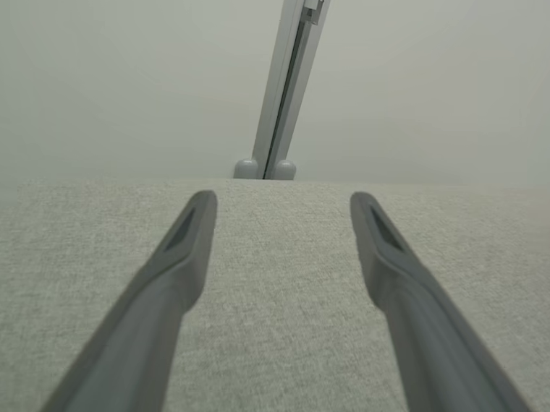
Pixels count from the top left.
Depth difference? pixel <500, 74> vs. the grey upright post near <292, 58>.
The gap is 87 millimeters.
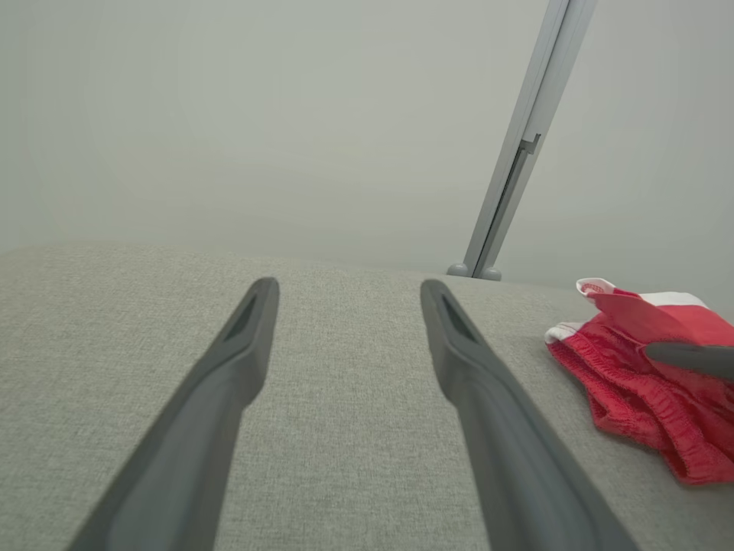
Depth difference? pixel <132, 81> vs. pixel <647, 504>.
The gap is 352 millimeters.
